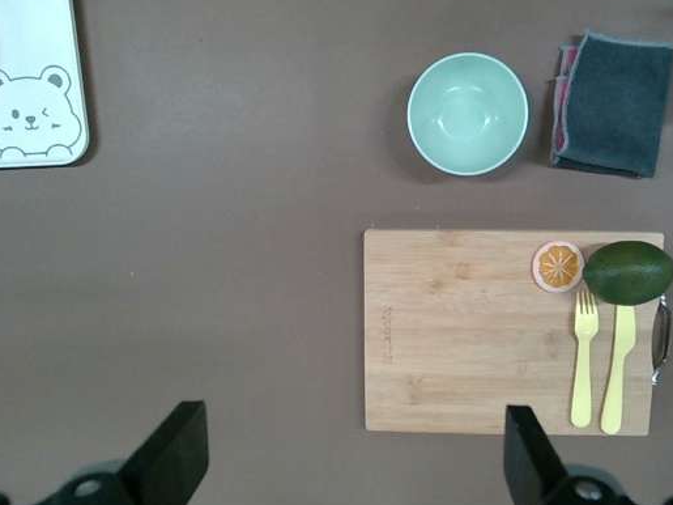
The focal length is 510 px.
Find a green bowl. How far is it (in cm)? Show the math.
Position in the image: (467, 102)
Edges: (468, 52), (468, 174)
Span in the image = 174 - 52 = 122 px
Actual span: about 12.1 cm
Distance = focal length * actual span / span in the image = 510 * 12.1 / 122 = 50.6 cm
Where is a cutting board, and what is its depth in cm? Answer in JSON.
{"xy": [467, 340], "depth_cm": 57.4}
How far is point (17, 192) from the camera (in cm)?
59.3
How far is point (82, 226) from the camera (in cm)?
59.4
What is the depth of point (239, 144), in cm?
57.2
